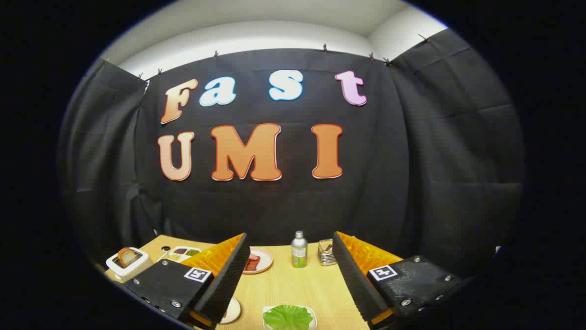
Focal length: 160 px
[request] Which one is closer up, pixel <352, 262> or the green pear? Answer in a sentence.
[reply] I can't tell, because I don't see any green pear.
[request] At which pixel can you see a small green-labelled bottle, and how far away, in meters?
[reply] <299, 250>, 0.512 metres
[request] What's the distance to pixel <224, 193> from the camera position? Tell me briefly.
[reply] 0.823 metres.
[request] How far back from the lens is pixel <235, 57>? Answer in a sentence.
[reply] The depth is 0.846 metres.
